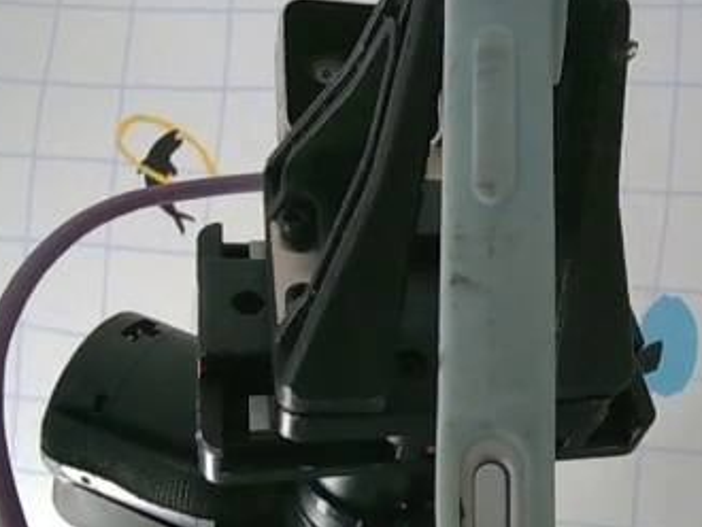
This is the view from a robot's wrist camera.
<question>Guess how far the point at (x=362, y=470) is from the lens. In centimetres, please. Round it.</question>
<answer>Roughly 18 cm from the viewpoint.</answer>
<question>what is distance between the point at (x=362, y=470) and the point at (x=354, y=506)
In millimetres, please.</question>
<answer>The distance is about 43 mm.</answer>
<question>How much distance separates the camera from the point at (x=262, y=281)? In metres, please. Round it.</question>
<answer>I'd say 0.20 m.</answer>
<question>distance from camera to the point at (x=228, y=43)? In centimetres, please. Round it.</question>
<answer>Looks like 82 cm.</answer>
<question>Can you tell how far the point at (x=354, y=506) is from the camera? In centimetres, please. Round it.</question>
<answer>Close to 22 cm.</answer>
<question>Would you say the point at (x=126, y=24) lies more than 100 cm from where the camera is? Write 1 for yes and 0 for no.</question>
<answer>0</answer>
